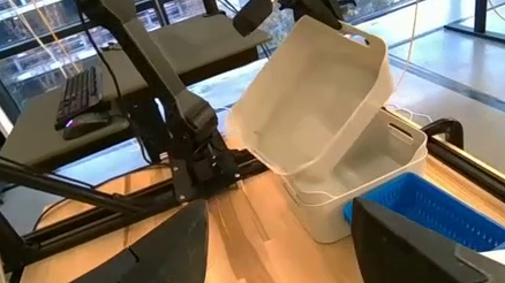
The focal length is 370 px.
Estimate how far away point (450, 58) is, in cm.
290.5
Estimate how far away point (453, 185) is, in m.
0.553
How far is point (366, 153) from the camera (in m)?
0.660
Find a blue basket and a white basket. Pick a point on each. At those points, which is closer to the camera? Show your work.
Blue basket: pixel (406, 194), depth ≈ 51.0 cm
White basket: pixel (303, 111), depth ≈ 56.3 cm
Comparison: 51.0 < 56.3
Answer: blue basket
